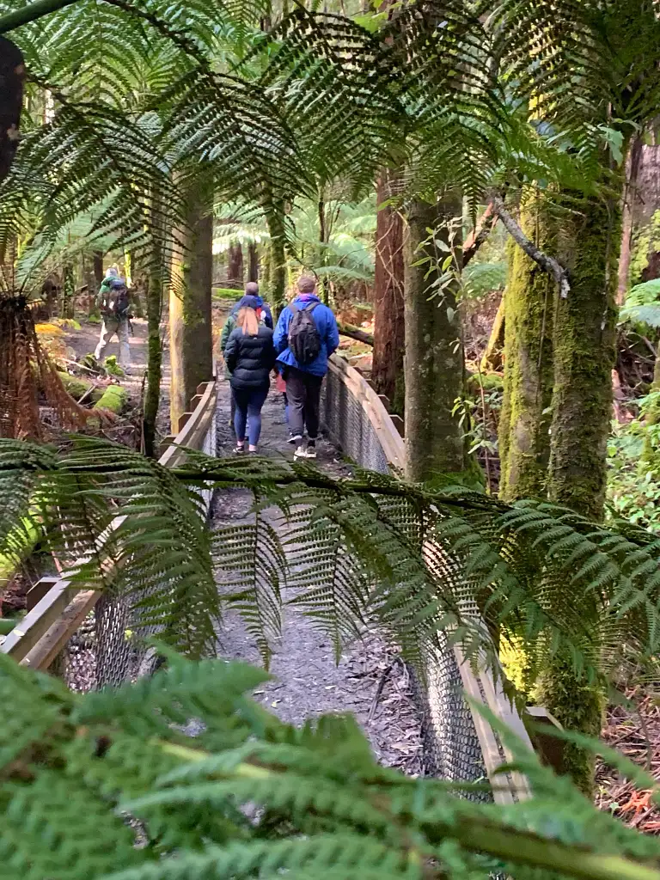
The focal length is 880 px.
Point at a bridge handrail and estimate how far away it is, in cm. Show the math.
Position in the image: (484, 675)
Endpoints: (336, 355), (519, 798)
Size in the image = √((519 − 336)² + (798 − 355)²) = 479 px
Actual size ≈ 183.9 cm
Distance = focal length × actual size / size in the image = 880 × 183.9 / 479 = 337.9 cm
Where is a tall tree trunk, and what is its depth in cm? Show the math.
Position in the image: (583, 436)
Endpoints: (574, 779), (609, 180)
Size in the image = √((609 − 574)² + (779 − 180)²) = 600 px
Actual size ≈ 251.8 cm
Distance = focal length × actual size / size in the image = 880 × 251.8 / 600 = 369.3 cm
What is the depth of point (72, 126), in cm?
255.7
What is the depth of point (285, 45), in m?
2.481
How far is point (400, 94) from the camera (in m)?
2.536
